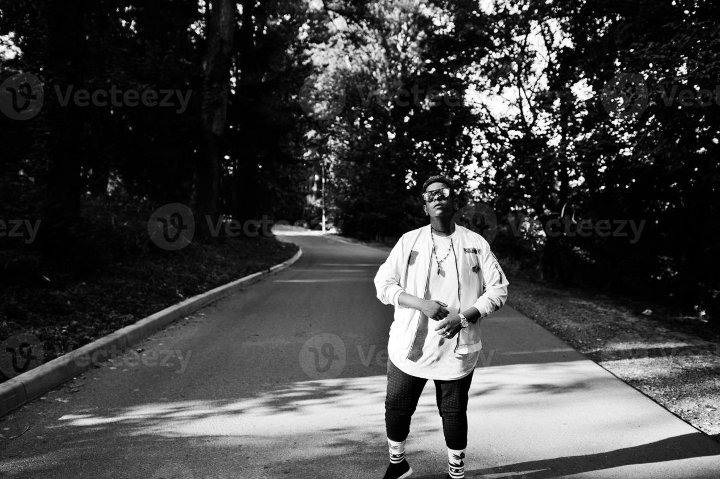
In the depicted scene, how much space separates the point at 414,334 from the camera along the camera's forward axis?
3.26 m

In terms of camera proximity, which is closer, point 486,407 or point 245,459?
point 245,459

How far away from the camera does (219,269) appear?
14189 millimetres

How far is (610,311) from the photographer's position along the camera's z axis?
32.9ft

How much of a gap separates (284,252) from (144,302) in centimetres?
1454

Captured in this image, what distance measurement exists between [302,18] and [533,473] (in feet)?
82.1

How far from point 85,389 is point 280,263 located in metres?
13.8

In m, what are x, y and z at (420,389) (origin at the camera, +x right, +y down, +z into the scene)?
(0.37, 0.91, 3.34)

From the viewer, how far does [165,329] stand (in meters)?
8.13

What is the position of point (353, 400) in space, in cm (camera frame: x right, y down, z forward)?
(-6, 147, 504)

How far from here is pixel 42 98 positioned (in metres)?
10.0

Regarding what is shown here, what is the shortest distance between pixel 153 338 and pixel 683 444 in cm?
623

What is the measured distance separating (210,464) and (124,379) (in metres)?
2.38

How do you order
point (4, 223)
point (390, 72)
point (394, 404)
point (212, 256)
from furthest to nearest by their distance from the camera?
1. point (390, 72)
2. point (212, 256)
3. point (4, 223)
4. point (394, 404)

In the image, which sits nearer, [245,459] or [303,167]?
[245,459]

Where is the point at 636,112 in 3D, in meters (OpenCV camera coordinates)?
(4.78, -2.20, 9.59)

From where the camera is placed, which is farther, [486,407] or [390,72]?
[390,72]

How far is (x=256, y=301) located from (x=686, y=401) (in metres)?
7.79

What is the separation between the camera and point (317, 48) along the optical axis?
95.9 feet

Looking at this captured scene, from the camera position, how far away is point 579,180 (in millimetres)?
14997

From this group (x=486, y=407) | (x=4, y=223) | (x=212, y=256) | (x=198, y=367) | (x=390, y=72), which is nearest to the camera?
(x=486, y=407)

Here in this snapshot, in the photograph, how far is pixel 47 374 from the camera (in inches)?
207

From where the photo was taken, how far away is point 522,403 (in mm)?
4960
